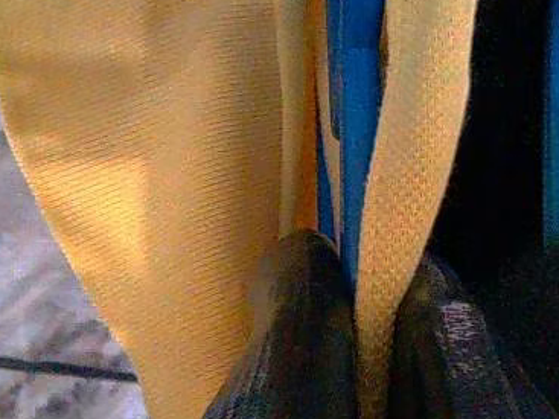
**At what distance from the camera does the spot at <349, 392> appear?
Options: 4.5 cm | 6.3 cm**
6.3 cm

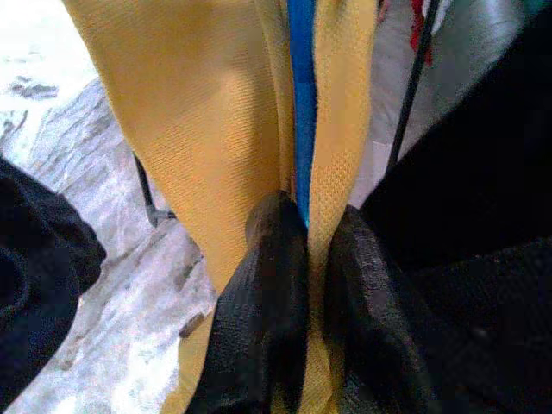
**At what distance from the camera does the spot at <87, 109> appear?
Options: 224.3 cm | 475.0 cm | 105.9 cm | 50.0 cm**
105.9 cm

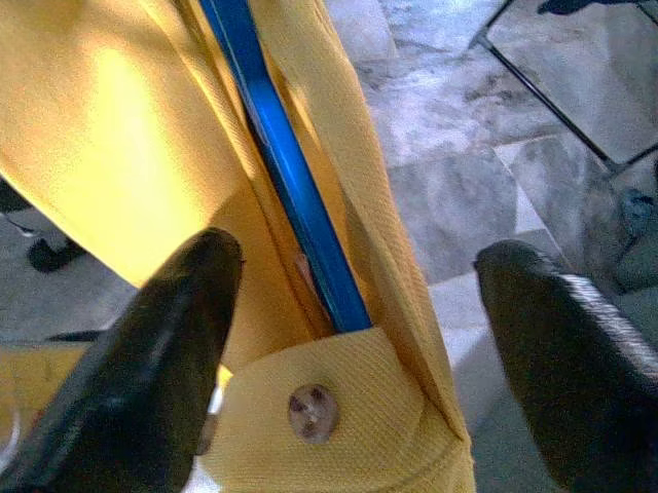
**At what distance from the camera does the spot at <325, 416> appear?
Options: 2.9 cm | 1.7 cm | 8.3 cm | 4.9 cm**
8.3 cm

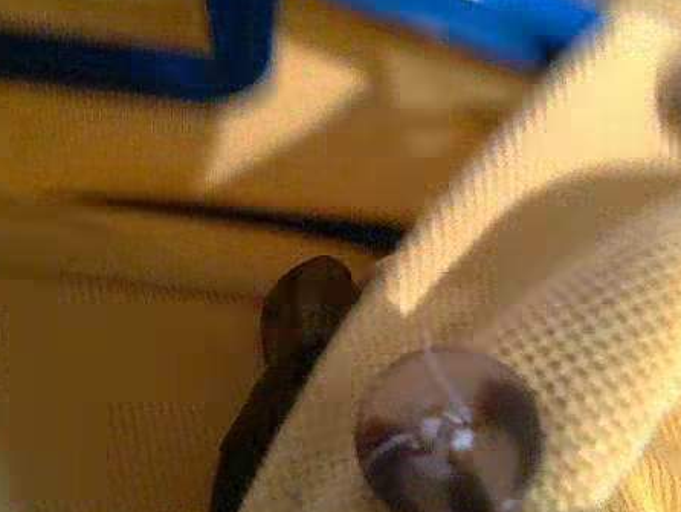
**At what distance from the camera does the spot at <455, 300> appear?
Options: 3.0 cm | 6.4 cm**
6.4 cm

